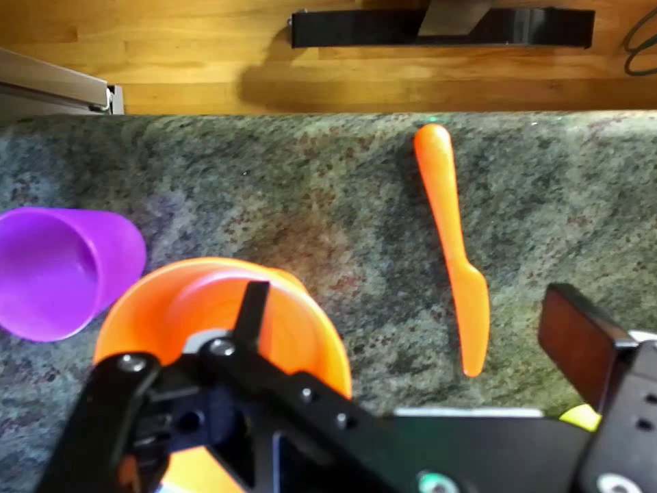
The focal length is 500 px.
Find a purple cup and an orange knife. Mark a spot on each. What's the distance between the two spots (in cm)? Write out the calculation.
Purple cup: at (57, 257), depth ≈ 34.5 cm
Orange knife: at (434, 156), depth ≈ 31.9 cm
Difference in the image plane ≈ 26.1 cm
Depth difference = 34.5 - 31.9 = 2.6 cm
Straight-line distance = sqrt(difference in the image plane^2 + depth difference^2) = sqrt(26.1^2 + 2.6^2) = 26.2 cm
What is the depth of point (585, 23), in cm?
101.8
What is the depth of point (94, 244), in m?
0.276
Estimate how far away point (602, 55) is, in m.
1.131
